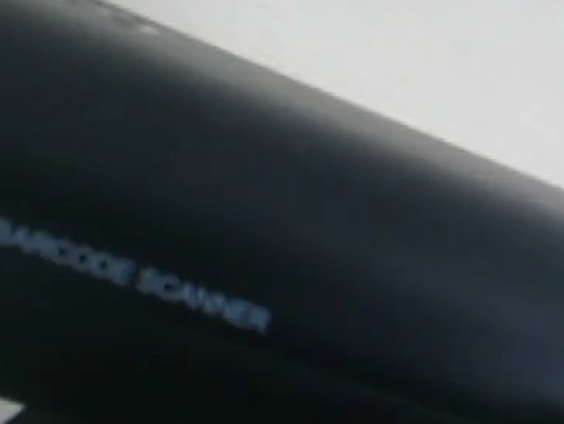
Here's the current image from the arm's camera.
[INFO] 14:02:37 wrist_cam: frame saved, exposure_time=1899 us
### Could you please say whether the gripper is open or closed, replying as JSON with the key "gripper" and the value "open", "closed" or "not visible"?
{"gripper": "not visible"}

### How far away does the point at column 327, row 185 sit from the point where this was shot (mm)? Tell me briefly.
Looks like 76 millimetres.

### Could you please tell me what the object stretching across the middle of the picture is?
It is a barcode scanner.

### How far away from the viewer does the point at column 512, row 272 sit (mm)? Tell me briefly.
Its depth is about 78 millimetres.

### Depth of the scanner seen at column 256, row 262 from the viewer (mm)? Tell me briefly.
I'd estimate 72 millimetres.

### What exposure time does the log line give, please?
1899 us

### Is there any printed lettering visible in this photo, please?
Yes, there is printed lettering visible in the photo.

